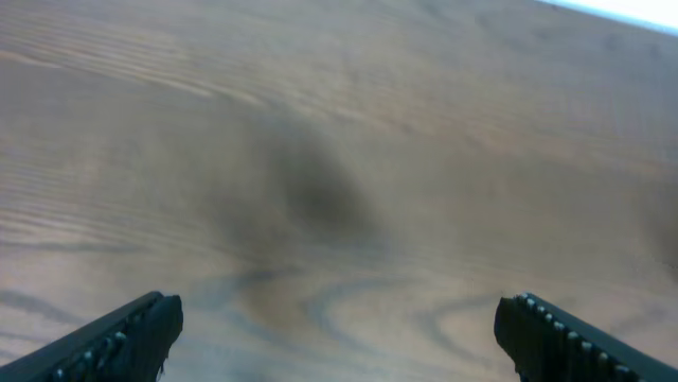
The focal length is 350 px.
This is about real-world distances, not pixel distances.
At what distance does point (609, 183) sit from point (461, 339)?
31.1 centimetres

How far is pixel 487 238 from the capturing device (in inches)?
15.08

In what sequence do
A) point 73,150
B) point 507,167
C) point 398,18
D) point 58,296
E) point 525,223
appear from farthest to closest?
point 398,18 > point 507,167 > point 525,223 > point 73,150 > point 58,296

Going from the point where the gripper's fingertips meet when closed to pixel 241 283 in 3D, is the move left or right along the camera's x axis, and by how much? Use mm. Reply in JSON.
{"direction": "left", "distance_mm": 91}

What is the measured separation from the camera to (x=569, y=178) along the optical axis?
443 millimetres

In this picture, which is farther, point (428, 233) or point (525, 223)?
point (525, 223)

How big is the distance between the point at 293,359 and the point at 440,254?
17.9cm

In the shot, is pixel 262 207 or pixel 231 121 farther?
pixel 231 121

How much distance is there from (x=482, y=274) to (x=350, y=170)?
7.10 inches

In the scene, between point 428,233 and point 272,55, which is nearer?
point 428,233

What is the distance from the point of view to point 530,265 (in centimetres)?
37.9

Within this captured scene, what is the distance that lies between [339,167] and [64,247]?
0.267 metres

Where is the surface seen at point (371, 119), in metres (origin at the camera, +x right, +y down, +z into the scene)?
(0.036, -0.088, 0.421)

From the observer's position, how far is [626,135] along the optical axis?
49.9 centimetres

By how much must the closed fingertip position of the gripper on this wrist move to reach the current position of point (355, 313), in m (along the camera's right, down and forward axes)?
(0.014, 0.081, 0.228)

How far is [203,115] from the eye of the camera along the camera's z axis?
380 mm

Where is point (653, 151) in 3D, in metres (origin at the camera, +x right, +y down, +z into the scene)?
(0.454, -0.059, 0.496)

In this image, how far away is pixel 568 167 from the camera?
45.1 cm

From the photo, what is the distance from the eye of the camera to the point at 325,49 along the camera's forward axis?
1.494 ft

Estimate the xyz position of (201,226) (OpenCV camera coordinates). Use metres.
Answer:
(-0.134, 0.033, 0.329)

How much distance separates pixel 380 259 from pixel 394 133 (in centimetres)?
15.8

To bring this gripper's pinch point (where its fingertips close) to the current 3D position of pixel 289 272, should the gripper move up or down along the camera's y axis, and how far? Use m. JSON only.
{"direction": "down", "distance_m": 0.043}

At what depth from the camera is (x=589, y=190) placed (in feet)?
1.445

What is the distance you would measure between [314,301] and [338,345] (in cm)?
4.4

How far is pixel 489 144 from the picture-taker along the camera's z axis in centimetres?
44.1

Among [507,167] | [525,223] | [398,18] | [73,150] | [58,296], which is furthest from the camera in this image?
[398,18]

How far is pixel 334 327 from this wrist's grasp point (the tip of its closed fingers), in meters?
0.237
